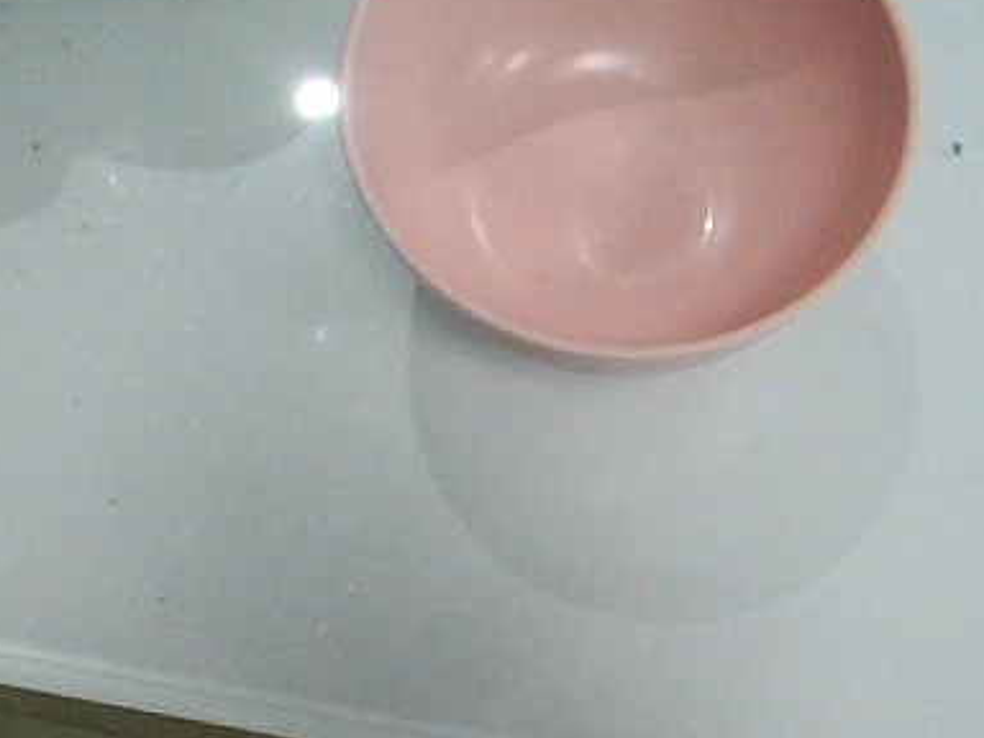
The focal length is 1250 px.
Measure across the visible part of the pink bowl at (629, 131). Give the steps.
Physical span ~ 12.7 cm
Edges: (347, 139), (908, 139)
Span in the image = 908 - 347 = 561 px
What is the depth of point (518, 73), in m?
0.333
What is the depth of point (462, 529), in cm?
32.0
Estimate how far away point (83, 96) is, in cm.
35.2
